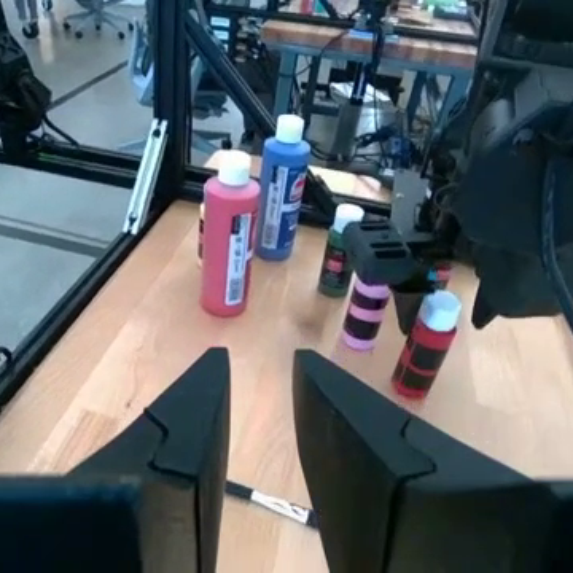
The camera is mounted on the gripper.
Prompt: Is it a move to the right to line the TCP up with the cap at x=440, y=304?
Response: Yes.

Prompt: Is the fingertip distance to the pink bottle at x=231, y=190 shorter than 49 centimetres?
Response: Yes.

Prompt: Distance from the jaw tips to the cap at x=440, y=304 along the approach axis? Roughly is fine. Say it as you would aloud.
Response: Twenty-seven centimetres.

